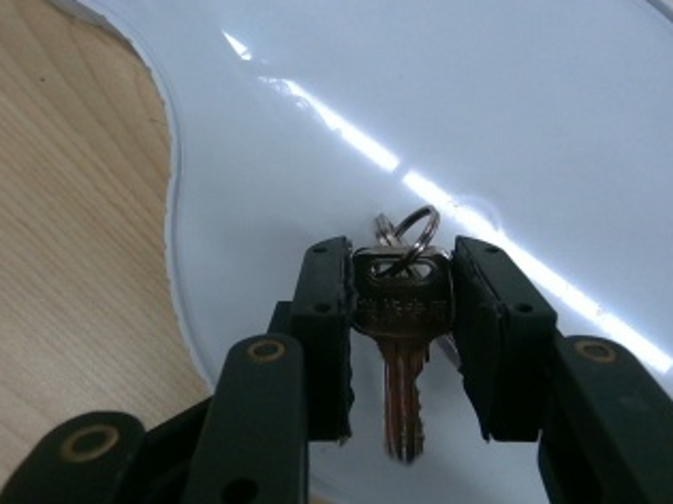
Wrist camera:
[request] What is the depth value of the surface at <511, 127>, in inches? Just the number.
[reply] 5.1
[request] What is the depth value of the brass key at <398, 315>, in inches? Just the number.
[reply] 3.7
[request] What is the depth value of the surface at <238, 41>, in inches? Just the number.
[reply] 5.3
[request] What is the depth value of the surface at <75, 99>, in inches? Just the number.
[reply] 5.9
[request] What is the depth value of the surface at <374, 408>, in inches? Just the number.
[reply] 4.9
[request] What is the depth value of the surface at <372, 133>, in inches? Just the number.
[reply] 5.2
